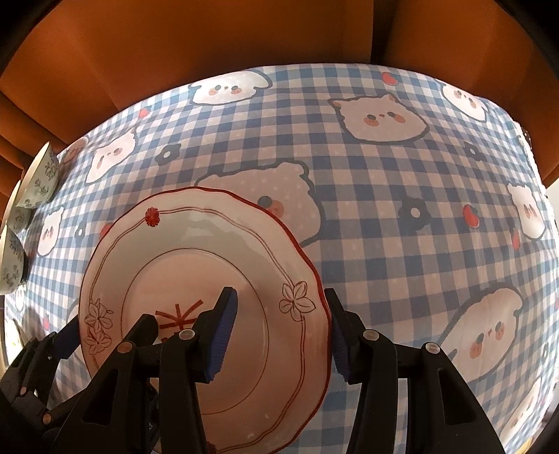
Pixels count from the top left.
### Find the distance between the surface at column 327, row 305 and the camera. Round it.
10 cm

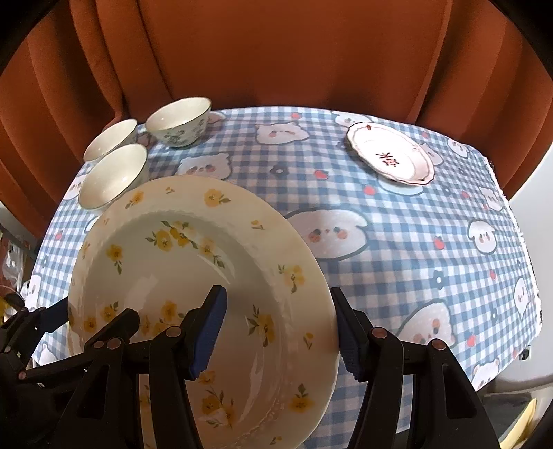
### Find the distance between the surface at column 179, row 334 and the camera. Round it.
7 cm

